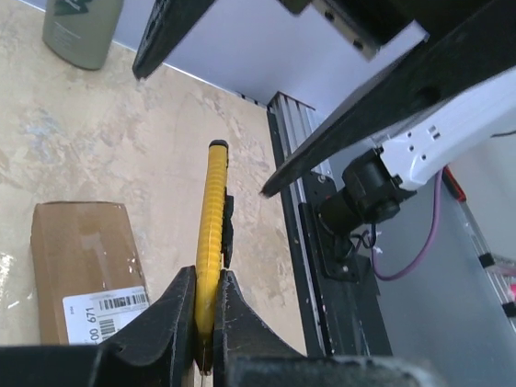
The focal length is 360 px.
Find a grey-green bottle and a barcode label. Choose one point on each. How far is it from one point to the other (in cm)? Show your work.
Grey-green bottle: pixel (81, 20), depth ≈ 42.9 cm
Barcode label: pixel (139, 299), depth ≈ 29.0 cm
Offset across the image ≈ 32.2 cm
Depth offset = 42.9 - 29.0 = 13.9 cm
Total distance = sqrt(offset across the image^2 + depth offset^2) = sqrt(32.2^2 + 13.9^2) = 35.1 cm
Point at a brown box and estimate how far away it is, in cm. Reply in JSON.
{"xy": [84, 246], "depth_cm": 28.8}
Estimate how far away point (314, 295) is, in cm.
49.9
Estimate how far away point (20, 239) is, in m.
0.334
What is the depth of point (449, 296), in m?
0.656
